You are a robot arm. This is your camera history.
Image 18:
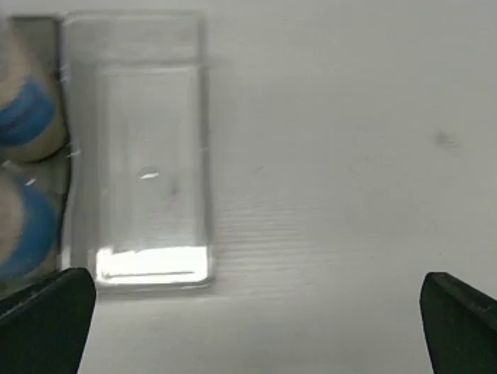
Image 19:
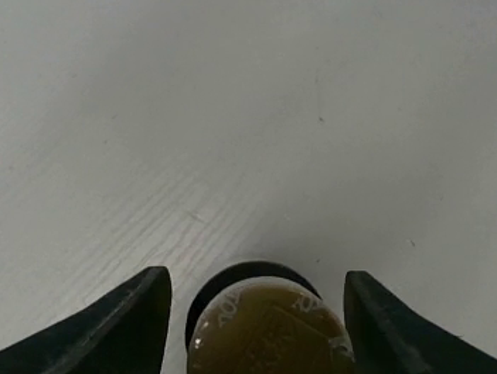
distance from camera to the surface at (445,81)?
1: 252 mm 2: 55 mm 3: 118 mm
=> 1
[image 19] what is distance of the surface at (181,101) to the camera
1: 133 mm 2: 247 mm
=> 2
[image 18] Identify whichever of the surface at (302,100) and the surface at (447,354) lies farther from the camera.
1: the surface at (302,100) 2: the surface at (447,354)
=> 1
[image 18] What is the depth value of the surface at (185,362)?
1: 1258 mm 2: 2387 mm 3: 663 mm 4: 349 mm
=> 4
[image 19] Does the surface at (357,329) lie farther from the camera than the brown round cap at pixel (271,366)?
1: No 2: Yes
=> 2
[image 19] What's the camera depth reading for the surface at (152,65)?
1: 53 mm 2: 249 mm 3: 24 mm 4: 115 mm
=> 2
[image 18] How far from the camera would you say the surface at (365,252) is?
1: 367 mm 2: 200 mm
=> 1
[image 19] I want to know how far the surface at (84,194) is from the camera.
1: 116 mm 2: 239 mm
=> 2
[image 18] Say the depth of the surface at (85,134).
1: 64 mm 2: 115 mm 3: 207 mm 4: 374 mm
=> 4
